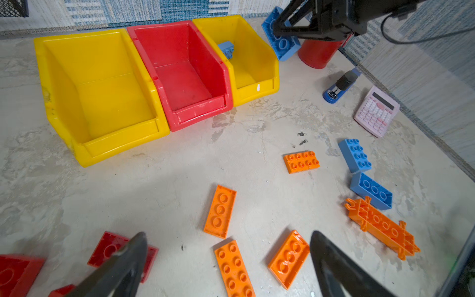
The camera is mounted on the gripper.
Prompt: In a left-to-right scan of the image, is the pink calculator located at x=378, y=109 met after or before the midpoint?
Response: after

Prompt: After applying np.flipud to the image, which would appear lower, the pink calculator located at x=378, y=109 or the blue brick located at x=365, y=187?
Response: the pink calculator

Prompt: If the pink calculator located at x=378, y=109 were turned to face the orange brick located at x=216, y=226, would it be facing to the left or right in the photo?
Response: left

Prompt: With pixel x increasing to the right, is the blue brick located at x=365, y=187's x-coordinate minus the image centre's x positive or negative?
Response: positive

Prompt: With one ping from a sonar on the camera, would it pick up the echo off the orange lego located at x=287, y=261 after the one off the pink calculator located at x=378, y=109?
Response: no

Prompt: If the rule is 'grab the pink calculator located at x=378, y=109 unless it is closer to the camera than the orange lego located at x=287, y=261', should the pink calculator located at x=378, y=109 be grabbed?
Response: yes

